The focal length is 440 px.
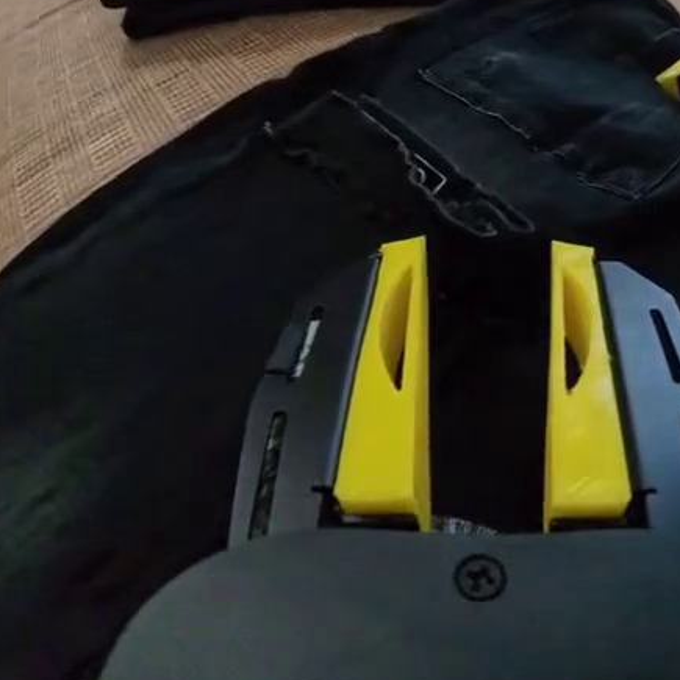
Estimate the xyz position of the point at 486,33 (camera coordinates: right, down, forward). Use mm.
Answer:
(101, -238, 274)

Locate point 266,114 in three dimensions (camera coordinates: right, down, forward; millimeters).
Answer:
(-55, -140, 266)

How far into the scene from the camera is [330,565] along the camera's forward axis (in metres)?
0.061

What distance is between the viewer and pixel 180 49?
34.3 cm

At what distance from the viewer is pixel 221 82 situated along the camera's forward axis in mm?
316

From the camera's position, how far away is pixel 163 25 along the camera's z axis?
352 mm

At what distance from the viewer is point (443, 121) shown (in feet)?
0.805

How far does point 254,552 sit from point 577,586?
0.148 ft

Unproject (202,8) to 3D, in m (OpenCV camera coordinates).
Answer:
(-0.155, -0.291, 0.342)

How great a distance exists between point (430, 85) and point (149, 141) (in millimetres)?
208

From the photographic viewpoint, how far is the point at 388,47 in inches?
10.85

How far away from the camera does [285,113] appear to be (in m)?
0.264

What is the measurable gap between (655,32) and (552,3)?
0.101 metres

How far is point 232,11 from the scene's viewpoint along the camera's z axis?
345mm

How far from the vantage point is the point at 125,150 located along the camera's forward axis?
29.8 cm
